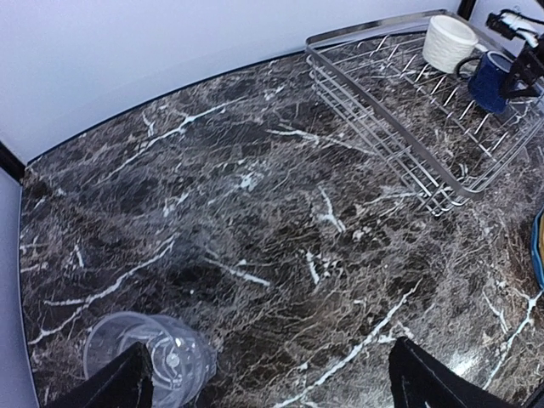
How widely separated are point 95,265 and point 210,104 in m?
0.314

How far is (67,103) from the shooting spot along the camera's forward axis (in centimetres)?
43.5

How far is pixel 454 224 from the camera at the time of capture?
13.46 inches

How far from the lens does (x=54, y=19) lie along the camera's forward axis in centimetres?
30.4

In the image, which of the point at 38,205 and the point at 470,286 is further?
the point at 38,205

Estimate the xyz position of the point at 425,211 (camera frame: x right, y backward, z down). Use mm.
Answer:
(217, -355, 8)

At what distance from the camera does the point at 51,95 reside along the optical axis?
404mm

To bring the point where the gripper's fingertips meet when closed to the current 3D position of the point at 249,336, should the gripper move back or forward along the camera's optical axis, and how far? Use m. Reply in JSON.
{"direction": "forward", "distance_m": 0.206}

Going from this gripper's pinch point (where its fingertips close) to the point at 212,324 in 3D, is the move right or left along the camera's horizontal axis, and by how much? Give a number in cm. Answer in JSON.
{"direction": "left", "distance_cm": 6.2}

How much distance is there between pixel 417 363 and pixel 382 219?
303 mm

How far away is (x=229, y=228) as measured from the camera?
362 millimetres

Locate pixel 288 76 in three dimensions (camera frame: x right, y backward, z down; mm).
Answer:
(42, -493, -232)

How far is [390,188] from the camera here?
374mm

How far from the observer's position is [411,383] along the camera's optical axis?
7.4cm

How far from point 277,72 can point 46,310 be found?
55.0 centimetres

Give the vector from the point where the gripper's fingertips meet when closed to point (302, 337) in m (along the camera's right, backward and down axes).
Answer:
(0.038, -0.202, 0.091)

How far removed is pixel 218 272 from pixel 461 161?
400 mm

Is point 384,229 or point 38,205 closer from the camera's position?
point 384,229

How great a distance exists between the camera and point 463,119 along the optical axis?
16.98 inches

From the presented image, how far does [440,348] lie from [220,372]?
0.837 feet

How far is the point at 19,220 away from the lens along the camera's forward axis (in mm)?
393

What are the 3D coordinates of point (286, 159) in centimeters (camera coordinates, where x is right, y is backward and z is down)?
(3.0, -40.5, -6.4)

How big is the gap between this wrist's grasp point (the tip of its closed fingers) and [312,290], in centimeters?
23.6

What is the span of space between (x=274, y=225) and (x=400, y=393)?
0.286m
